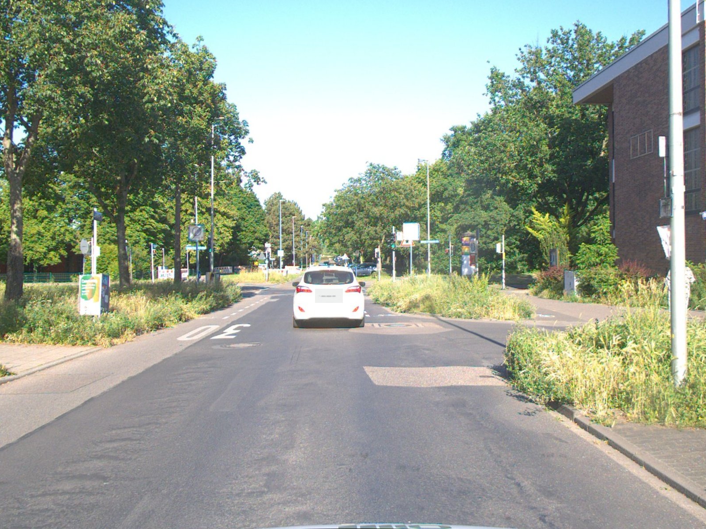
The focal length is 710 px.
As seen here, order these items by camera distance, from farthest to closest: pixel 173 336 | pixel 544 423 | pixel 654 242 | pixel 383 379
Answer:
pixel 654 242 → pixel 173 336 → pixel 383 379 → pixel 544 423

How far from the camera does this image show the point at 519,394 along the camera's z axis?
8279 millimetres

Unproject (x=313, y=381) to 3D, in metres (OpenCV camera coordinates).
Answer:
(-0.50, 1.43, 9.17)

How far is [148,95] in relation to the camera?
56.2 feet

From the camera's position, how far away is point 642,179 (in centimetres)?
3031

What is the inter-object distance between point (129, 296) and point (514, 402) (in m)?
16.6

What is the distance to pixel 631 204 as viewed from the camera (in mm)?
31485

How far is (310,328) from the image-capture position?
17.3 m

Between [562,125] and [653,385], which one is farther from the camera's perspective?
[562,125]

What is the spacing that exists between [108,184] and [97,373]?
20.1 metres

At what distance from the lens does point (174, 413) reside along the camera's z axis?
732 centimetres

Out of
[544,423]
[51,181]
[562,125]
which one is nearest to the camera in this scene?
[544,423]

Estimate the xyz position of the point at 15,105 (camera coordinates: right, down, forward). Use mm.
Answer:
(-8035, -3618, 17005)

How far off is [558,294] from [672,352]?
21383 mm

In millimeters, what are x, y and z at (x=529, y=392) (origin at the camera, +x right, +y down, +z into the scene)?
(2109, 1455, 8521)

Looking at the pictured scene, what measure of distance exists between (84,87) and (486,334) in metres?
9.80

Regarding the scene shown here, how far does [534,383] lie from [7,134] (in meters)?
14.5

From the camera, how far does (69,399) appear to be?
27.8ft

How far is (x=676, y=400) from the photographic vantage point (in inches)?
258

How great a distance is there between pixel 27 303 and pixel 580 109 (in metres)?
34.8

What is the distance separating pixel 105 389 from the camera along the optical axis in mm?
9053

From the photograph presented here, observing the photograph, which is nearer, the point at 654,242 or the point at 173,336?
the point at 173,336

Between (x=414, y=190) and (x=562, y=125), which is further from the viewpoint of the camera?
(x=414, y=190)
